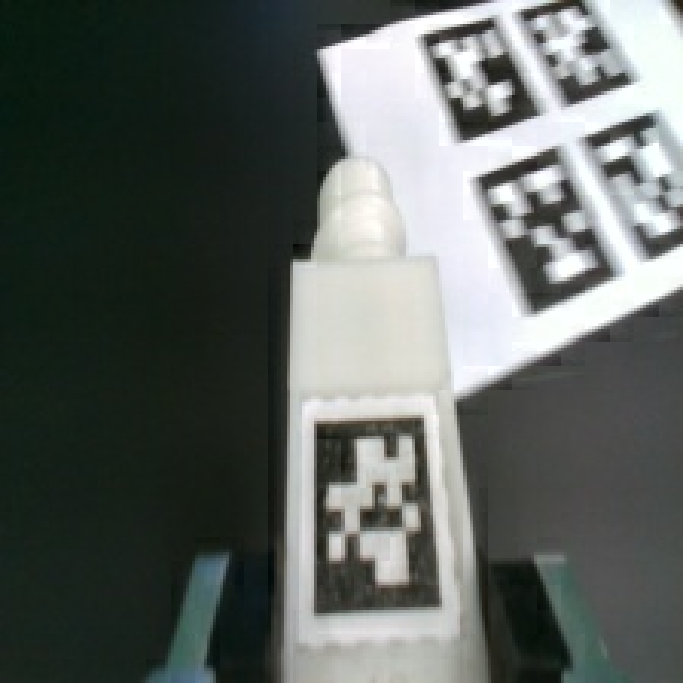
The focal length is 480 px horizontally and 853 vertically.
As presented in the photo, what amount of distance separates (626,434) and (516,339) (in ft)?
0.145

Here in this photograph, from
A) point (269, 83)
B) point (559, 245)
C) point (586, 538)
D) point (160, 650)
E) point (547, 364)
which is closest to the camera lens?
point (160, 650)

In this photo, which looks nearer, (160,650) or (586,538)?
(160,650)

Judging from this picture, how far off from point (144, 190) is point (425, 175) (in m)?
0.123

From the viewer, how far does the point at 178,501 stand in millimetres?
159

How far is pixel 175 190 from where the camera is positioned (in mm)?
206

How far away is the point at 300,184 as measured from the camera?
0.213 meters

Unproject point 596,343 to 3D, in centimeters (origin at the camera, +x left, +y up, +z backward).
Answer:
(-10.2, -0.2, -19.7)

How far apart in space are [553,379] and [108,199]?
185 mm

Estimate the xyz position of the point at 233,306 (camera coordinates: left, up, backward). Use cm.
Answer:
(4.4, 0.6, -18.8)

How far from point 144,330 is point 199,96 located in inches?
3.10

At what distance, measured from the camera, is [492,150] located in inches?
9.08

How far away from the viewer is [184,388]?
0.174 metres

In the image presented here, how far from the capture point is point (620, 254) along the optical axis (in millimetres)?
215

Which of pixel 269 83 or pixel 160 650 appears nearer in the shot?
pixel 160 650

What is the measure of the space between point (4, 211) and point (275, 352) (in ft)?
0.381

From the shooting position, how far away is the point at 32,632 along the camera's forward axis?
143 mm

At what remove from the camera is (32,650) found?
0.141m

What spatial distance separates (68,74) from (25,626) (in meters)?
0.148

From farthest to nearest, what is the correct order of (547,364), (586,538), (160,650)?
(547,364) → (586,538) → (160,650)

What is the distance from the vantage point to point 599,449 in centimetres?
18.1

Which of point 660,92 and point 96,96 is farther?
point 660,92

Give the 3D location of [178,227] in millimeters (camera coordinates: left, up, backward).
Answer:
(69, 25, -199)
